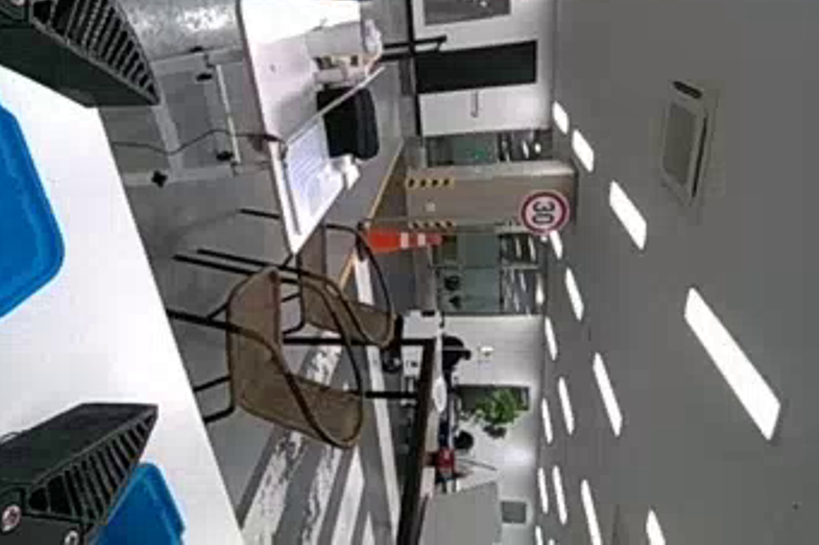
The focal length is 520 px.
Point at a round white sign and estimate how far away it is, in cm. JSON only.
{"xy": [546, 212], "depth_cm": 498.4}
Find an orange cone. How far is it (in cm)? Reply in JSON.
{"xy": [402, 238], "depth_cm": 515.6}
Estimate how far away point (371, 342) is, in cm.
228.8
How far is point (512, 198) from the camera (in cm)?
828.0
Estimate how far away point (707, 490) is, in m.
3.78
